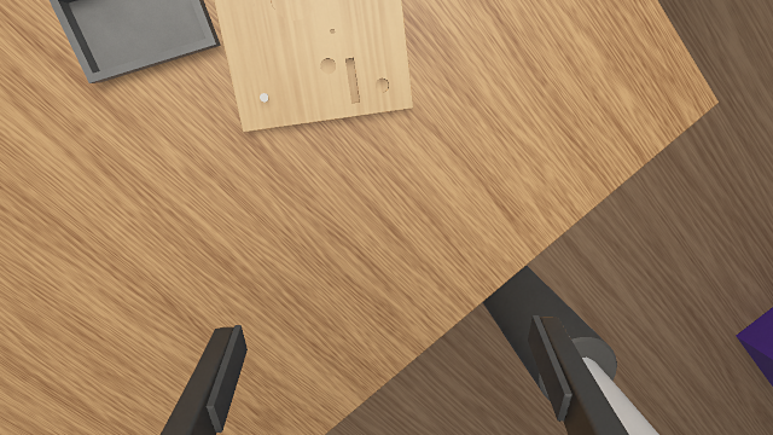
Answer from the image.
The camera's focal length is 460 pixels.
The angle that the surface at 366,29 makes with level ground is 0 deg.
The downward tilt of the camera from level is 72 deg.
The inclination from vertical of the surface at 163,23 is 90 deg.
